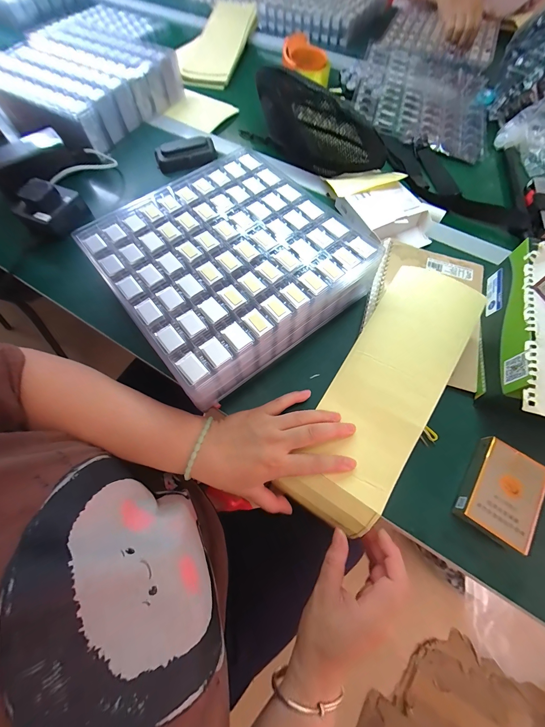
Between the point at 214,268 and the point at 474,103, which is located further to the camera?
the point at 474,103

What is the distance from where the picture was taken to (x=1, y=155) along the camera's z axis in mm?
434

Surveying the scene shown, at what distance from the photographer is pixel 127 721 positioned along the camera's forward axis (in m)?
0.162

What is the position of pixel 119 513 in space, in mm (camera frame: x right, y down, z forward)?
(-129, 126, 228)

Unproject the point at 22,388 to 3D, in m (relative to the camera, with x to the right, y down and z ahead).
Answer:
(-0.234, 0.023, 0.253)

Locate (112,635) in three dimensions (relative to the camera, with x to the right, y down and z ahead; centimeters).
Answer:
(-10.5, 17.8, 17.7)

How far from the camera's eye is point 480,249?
40.1 cm

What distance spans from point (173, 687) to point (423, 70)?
3.345ft

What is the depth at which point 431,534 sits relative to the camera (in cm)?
26.8

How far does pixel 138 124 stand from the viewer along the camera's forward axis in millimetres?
573

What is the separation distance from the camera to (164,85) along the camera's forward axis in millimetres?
542

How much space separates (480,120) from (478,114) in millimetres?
22

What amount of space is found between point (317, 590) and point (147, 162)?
2.238 feet

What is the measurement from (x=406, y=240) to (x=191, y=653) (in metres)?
0.545

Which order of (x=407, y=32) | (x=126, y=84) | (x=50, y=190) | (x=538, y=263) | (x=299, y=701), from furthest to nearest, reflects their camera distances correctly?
(x=407, y=32)
(x=126, y=84)
(x=50, y=190)
(x=538, y=263)
(x=299, y=701)

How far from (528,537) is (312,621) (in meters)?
0.211

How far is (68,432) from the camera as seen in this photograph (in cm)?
25.3

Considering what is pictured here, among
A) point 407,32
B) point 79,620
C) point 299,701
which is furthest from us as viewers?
point 407,32

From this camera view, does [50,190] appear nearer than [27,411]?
No

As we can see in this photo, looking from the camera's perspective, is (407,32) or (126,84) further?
(407,32)

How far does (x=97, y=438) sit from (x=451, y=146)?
72.8cm

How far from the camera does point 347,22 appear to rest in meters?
0.652

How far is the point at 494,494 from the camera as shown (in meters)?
0.261
